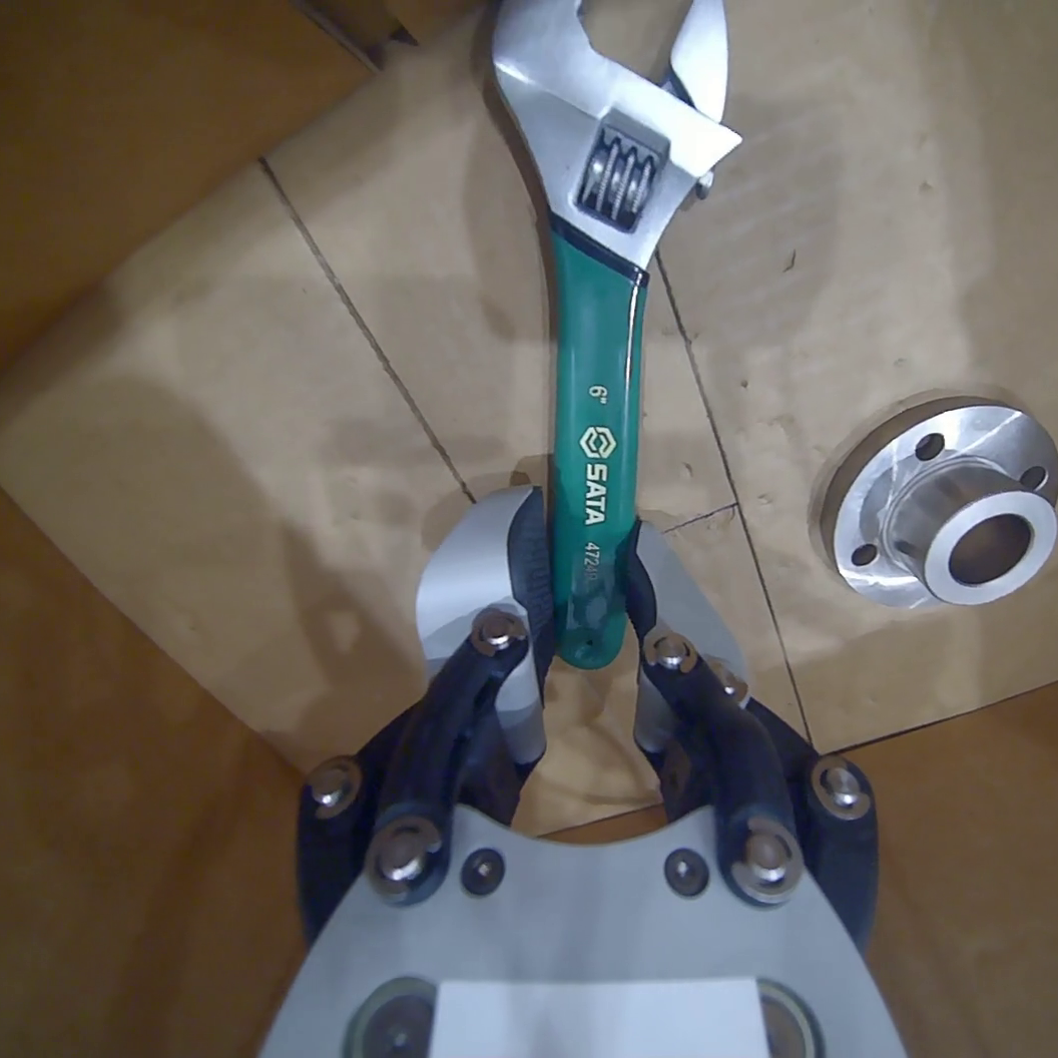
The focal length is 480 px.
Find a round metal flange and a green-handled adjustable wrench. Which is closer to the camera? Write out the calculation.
Round metal flange: pixel (940, 508), depth ≈ 10.3 cm
Green-handled adjustable wrench: pixel (619, 144), depth ≈ 8.0 cm
Comparison: 8.0 < 10.3
Closer: green-handled adjustable wrench
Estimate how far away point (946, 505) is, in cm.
10.2
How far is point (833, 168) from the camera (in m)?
0.09
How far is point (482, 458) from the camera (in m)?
0.12
